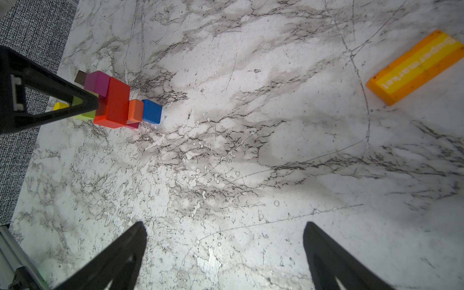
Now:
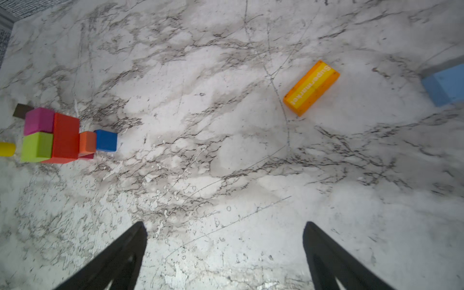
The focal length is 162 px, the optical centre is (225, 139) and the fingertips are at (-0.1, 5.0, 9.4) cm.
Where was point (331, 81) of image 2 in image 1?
[453, 59]
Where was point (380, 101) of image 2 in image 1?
out of view
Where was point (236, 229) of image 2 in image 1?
[283, 229]
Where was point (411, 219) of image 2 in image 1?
out of view
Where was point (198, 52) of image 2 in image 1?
[257, 22]
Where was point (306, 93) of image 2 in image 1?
[408, 75]
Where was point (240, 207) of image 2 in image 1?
[291, 205]
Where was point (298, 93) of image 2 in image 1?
[394, 74]
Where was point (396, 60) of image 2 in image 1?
out of view
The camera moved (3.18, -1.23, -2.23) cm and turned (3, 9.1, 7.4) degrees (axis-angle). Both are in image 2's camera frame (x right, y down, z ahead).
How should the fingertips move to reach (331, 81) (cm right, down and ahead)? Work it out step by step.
Same point in image 1: (453, 59)
Lens distortion: small
Corrected for the turn = (453, 59) rotated by (-3, -9.1, -7.4) degrees = (377, 60)
Shift in x = 377 − 331 = 46 px
Pixels from centre = 377 − 225 = 152 px
Depth = (focal length × move right − pixels from centre × move ahead) ÷ shift = (162 × 3.18 − 152 × (-2.23)) ÷ 46 = (515.16 − (-338.96)) ÷ 46 = 854.12 ÷ 46 = 18.6 cm
Right of the camera ≈ 12.2 cm
Down from the camera ≈ -6.3 cm
Offset = (right, down, depth) − fingertips = (12.2, -6.3, 18.6) − (-0.1, 5.0, 9.4) = (12.3, -11.3, 9.2) cm
Between the fingers? no
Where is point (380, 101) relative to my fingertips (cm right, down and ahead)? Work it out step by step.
Same point in image 1: out of view, so can't triangulate
Depth by eye ≈ 17.3 cm
Right of the camera ≈ 16.6 cm
Down from the camera ≈ -3.7 cm
Offset = (right, down, depth) − fingertips = (16.6, -3.7, 17.3) − (-0.1, 5.0, 9.4) = (16.7, -8.7, 7.9) cm
Between the fingers? no
